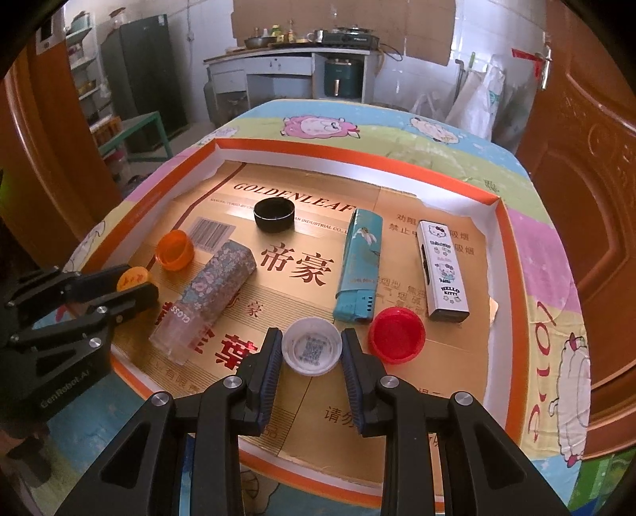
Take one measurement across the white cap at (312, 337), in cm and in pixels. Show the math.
Real span: about 3.0 cm
Edge pixels: (312, 316), (312, 376)
Apparent span = 376 - 316 = 60 px
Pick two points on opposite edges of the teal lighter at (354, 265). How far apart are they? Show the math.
Real span: about 2.2 cm
Edge pixels: (342, 263), (378, 269)
Apparent span = sqrt((378 - 342)^2 + (269 - 263)^2) = 36 px
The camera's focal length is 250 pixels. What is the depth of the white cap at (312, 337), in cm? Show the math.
Depth = focal length * real span / apparent span = 250 * 3.0 / 60 = 12.5 cm
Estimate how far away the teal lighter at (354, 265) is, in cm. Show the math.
Depth = focal length * real span / apparent span = 250 * 2.2 / 36 = 15.3 cm
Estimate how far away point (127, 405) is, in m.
0.105
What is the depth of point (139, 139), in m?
1.713
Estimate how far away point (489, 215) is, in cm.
17.4
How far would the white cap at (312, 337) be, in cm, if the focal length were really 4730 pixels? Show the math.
Depth = focal length * real span / apparent span = 4730 * 3.0 / 60 = 236.5 cm
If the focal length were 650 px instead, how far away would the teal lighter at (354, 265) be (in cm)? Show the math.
Depth = focal length * real span / apparent span = 650 * 2.2 / 36 = 39.7 cm
